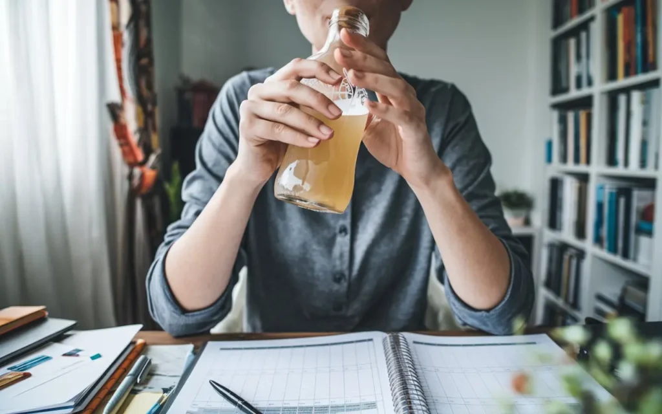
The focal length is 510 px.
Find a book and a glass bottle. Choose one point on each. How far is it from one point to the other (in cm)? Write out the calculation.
Book: pixel (377, 375), depth ≈ 54.4 cm
Glass bottle: pixel (333, 154), depth ≈ 53.0 cm
Offset across the image ≈ 24.0 cm
Depth offset = 54.4 - 53.0 = 1.4 cm
Straight-line distance = √(offset across the image² + depth offset²) = √(24.0² + 1.4²) = 24.0 cm
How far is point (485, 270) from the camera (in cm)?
64.9
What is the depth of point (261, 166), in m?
0.596
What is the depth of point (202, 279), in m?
0.653
